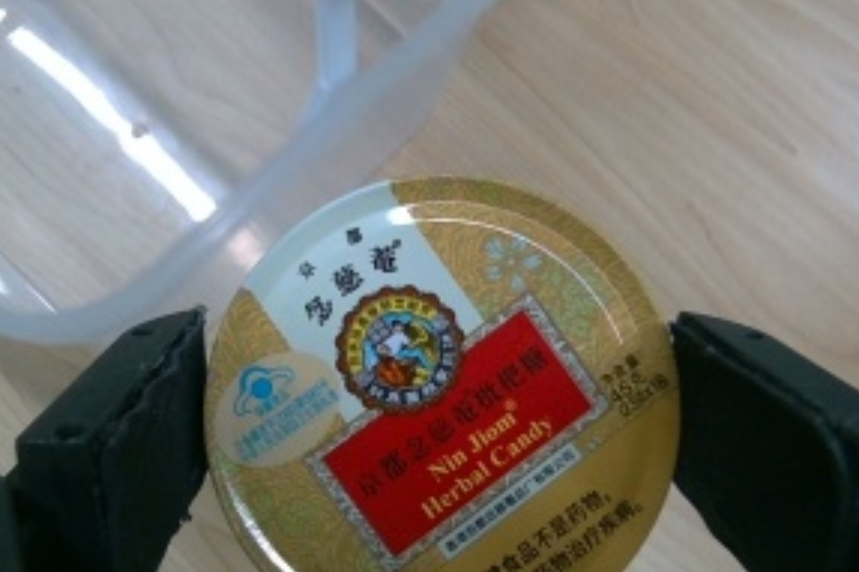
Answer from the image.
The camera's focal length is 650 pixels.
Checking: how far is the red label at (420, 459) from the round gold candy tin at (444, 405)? Approximately 8 mm
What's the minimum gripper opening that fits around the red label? Approximately 13 mm
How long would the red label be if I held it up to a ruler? Approximately 32 mm
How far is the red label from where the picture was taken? Approximately 84 mm
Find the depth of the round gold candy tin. Approximately 84 mm
